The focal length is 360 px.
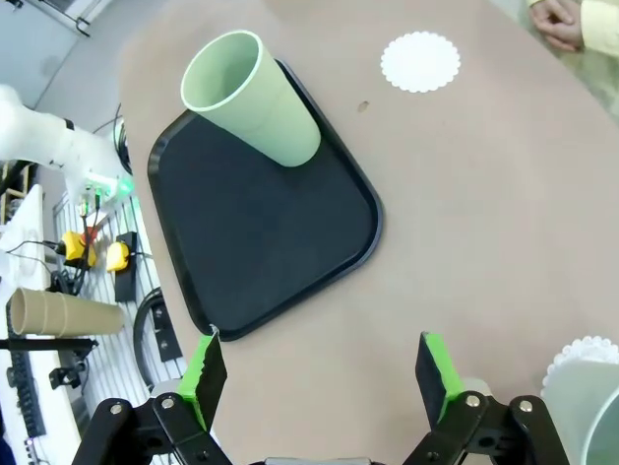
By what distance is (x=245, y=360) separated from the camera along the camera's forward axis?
1.279ft

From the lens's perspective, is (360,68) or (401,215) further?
(360,68)

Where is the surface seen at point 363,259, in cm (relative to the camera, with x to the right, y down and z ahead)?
(5.3, 2.6, 34.5)

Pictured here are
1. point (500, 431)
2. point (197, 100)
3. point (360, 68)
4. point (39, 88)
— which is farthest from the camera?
point (39, 88)

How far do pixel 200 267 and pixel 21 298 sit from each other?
1.306 feet

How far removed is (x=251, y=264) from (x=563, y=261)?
0.335 metres

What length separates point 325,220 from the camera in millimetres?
381

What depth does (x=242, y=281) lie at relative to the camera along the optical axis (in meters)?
0.408

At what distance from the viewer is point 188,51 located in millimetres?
569

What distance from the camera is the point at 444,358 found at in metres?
0.117

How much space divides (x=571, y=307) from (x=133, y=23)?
3.394m

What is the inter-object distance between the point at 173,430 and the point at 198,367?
0.113 feet

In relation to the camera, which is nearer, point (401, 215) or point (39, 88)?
point (401, 215)

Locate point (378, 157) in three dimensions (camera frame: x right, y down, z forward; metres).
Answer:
(0.075, -0.082, 0.379)

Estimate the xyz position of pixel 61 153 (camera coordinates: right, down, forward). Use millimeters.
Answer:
(-530, -174, 623)

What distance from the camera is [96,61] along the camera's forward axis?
2.562 metres

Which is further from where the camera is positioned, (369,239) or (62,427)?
(62,427)

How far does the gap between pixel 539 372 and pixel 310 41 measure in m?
0.490

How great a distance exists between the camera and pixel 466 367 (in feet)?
0.974

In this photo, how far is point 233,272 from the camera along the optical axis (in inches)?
16.39

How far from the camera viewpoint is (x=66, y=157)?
0.637 metres

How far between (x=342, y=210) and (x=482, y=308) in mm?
174

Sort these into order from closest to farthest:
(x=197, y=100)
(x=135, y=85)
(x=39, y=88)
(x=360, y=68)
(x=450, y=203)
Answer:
(x=197, y=100) → (x=450, y=203) → (x=360, y=68) → (x=135, y=85) → (x=39, y=88)
